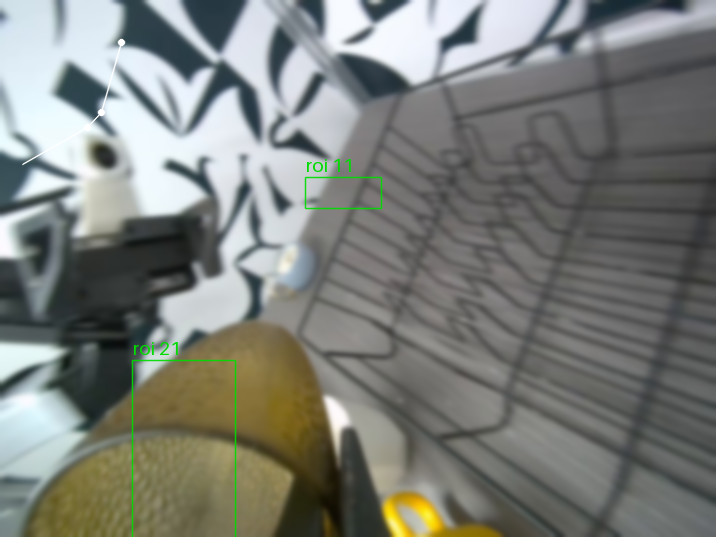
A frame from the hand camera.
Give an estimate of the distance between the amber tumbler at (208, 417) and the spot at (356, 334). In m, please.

0.402 meters

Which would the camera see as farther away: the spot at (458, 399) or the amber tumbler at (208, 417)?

The spot at (458, 399)

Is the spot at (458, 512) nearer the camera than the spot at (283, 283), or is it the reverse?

The spot at (458, 512)

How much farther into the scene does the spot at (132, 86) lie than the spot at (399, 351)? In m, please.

0.092 meters

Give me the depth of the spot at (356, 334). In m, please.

0.457 meters

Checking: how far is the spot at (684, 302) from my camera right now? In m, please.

0.252 meters

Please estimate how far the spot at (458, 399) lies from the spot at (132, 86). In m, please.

0.676 meters

